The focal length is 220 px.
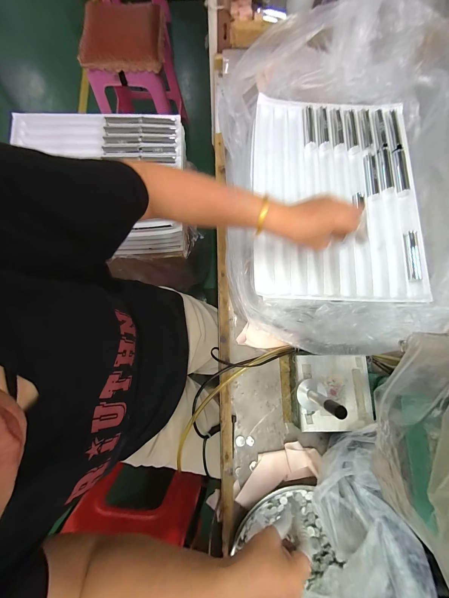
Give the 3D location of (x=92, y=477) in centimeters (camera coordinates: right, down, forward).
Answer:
(-14.4, 19.5, 24.1)

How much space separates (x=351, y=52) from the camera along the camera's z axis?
1.525 feet

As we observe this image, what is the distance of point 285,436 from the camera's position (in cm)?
40.3

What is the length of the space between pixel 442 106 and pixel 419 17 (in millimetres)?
177

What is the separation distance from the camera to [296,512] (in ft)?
1.23

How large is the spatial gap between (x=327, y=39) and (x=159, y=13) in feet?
2.49

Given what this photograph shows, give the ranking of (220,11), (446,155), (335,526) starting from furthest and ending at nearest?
1. (220,11)
2. (446,155)
3. (335,526)

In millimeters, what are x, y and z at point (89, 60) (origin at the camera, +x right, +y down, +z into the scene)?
(-496, -879, 814)

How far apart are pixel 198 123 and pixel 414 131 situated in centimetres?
118.2

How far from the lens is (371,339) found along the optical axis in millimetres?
361

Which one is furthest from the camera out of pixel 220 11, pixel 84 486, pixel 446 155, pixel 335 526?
pixel 220 11

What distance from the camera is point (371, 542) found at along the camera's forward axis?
321mm

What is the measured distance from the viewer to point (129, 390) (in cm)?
28.2

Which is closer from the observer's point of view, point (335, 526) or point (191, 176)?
point (191, 176)

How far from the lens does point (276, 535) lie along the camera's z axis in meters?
0.31

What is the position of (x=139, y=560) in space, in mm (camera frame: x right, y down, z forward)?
(-114, 351, 296)

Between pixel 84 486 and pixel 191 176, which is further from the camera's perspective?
pixel 191 176

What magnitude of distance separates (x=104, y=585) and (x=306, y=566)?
0.26 m

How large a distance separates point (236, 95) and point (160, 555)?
2.775 ft

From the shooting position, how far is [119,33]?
32.18 inches

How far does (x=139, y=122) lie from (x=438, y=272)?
74.2 centimetres

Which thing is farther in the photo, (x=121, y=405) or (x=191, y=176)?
(x=191, y=176)

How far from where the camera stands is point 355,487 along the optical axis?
351 mm
